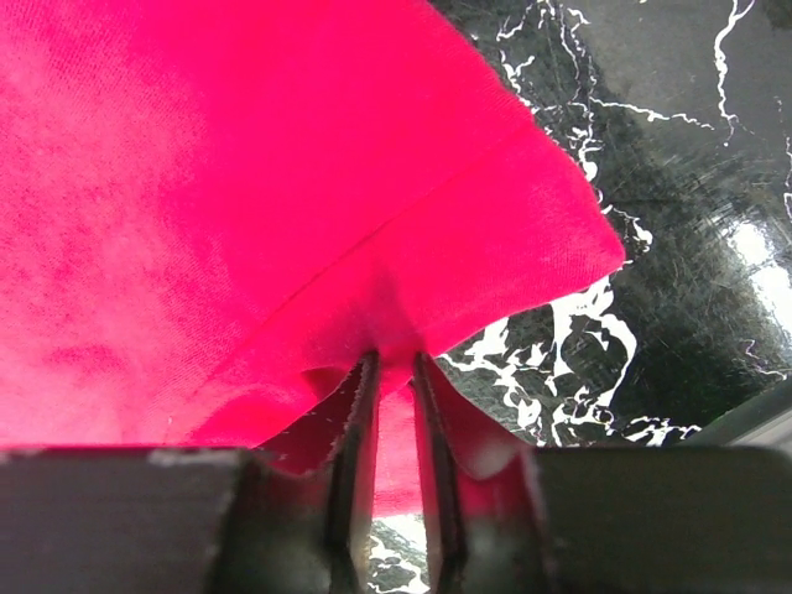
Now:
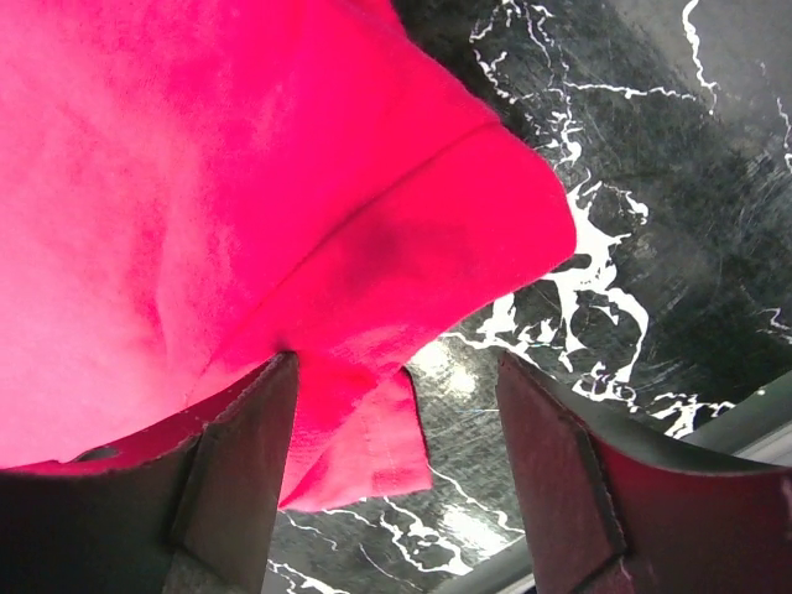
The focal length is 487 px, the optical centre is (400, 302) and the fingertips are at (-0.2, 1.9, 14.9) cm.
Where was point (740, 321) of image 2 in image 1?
[719, 350]
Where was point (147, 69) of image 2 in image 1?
[106, 24]
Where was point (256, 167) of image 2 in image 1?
[250, 162]
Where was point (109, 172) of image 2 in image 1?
[35, 148]
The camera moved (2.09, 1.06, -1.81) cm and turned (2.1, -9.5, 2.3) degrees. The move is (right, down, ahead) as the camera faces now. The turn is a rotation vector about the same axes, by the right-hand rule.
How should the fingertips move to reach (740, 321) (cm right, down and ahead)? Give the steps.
Same point in image 1: (719, 350)
Lens distortion: small
With the camera's turn undone = (719, 350) rotated by (-2.1, 9.5, -2.3) degrees = (854, 360)
Shift in x = 854 - 740 = 114 px
Pixels from centre = 854 - 400 = 454 px
Depth = (focal length * move right - pixels from centre * move ahead) / shift = (487 * 2.09 - 454 * (-1.81)) / 114 = (1017.83 - (-821.74)) / 114 = 1839.57 / 114 = 16.1 cm
Right of the camera: about 11.4 cm
Down from the camera: about 0.6 cm
Offset = (right, down, depth) - fingertips = (11.4, 0.6, 16.1) - (-0.2, 1.9, 14.9) = (11.6, -1.3, 1.2) cm
Would closing now pinch that exact spot? no
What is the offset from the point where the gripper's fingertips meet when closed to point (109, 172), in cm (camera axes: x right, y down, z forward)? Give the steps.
Same point in image 1: (35, 148)
Lens distortion: small
With the camera's turn undone = (35, 148) rotated by (-2.1, 9.5, -2.3) degrees = (146, 193)
Shift in x = 146 - 109 = 37 px
Pixels from centre = 146 - 400 = -254 px
Depth = (focal length * move right - pixels from centre * move ahead) / shift = (487 * 2.09 - (-254) * (-1.81)) / 37 = (1017.83 - 459.74) / 37 = 558.09 / 37 = 15.1 cm
Right of the camera: about -9.2 cm
Down from the camera: about -4.1 cm
Offset = (right, down, depth) - fingertips = (-9.2, -4.1, 15.1) - (-0.2, 1.9, 14.9) = (-9.0, -6.0, 0.2) cm
Would closing now pinch that exact spot? no
